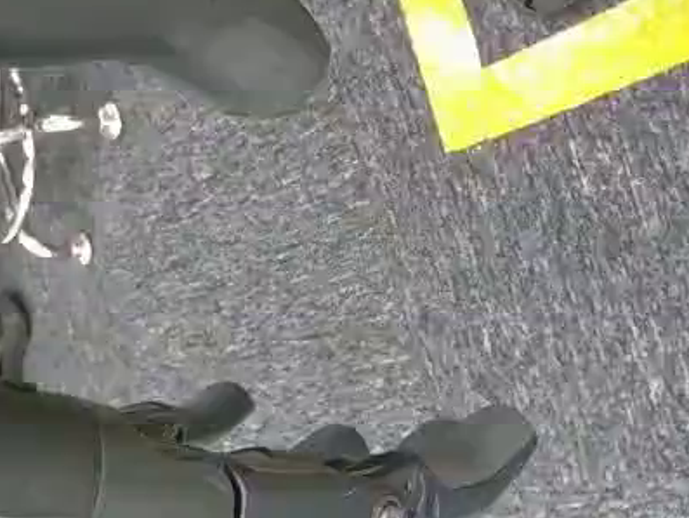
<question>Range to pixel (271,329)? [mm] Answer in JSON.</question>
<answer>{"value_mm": 917}</answer>
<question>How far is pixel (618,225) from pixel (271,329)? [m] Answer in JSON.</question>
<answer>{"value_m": 0.443}</answer>
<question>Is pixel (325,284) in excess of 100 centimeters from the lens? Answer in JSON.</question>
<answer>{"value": false}</answer>
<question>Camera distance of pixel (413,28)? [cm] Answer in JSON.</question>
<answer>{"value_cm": 73.0}</answer>
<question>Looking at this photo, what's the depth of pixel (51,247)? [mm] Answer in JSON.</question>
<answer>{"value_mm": 1206}</answer>
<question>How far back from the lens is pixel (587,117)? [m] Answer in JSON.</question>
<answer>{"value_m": 0.636}</answer>
